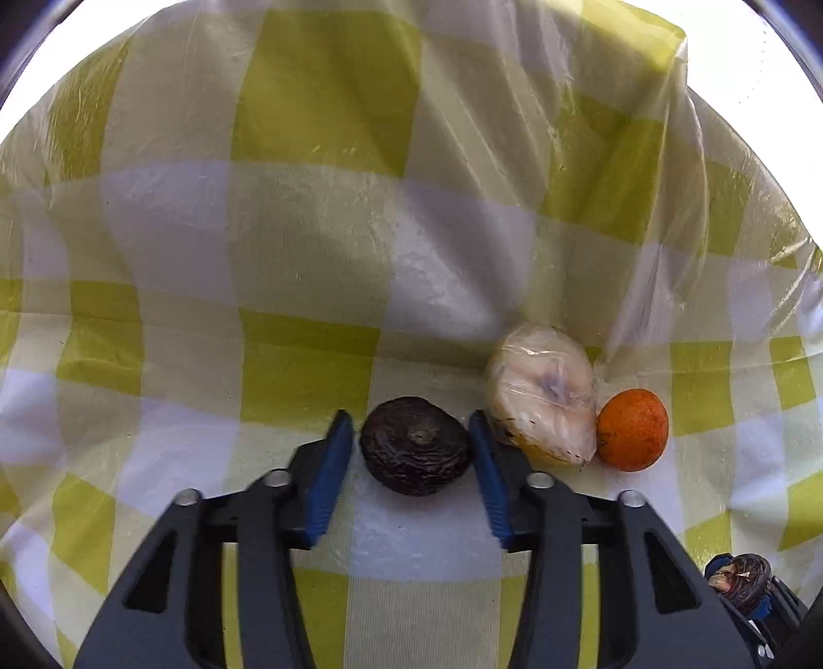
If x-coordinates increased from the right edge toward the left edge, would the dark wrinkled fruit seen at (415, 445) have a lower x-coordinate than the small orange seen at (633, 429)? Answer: no
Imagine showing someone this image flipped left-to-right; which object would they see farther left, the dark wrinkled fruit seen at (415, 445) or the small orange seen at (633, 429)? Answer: the small orange
